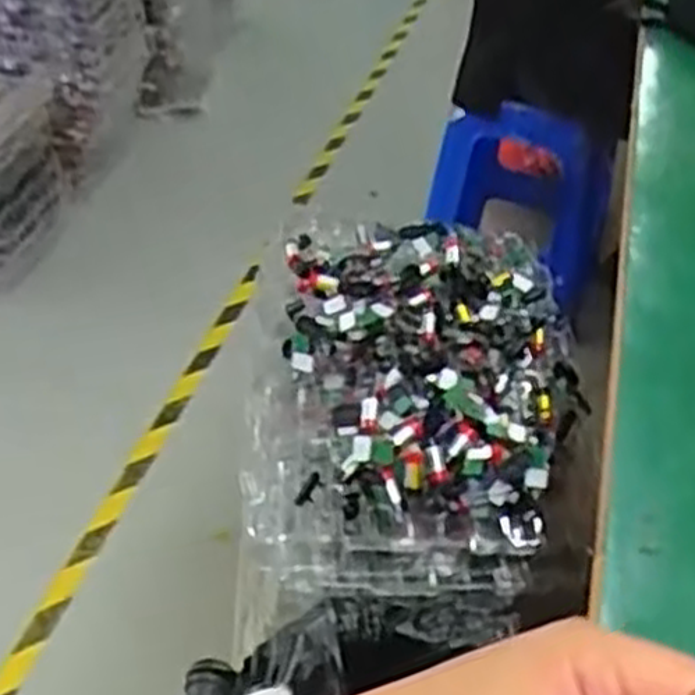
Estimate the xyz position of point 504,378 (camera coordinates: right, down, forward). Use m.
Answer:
(0.149, 0.029, 0.977)

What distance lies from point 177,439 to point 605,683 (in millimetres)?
1421

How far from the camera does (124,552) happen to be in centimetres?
158.2

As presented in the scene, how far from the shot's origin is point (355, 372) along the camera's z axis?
99.0 cm

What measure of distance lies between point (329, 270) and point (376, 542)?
35.2cm

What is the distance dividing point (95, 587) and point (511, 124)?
115.4cm

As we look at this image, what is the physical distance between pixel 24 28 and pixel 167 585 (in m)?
1.083

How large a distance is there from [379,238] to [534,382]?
1.086 ft

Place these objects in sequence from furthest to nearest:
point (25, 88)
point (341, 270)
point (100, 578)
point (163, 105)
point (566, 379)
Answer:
point (163, 105)
point (25, 88)
point (100, 578)
point (341, 270)
point (566, 379)

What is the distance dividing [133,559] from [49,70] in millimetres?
1150

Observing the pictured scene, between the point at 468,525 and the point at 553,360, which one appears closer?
the point at 468,525

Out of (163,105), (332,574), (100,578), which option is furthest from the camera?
(163,105)

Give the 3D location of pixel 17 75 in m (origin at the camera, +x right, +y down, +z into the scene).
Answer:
(-0.637, -0.522, 2.127)

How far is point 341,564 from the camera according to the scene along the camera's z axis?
843 millimetres

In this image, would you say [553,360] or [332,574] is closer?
[332,574]

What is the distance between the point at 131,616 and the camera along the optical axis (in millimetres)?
1582

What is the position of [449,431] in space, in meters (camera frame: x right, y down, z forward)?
(0.089, 0.073, 0.900)

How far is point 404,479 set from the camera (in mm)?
855

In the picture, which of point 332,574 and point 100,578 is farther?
point 100,578

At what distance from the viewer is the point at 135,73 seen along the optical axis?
2458 mm

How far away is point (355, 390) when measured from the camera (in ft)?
3.259

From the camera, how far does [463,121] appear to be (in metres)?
1.967

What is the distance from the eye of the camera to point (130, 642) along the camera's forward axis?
1.604 m
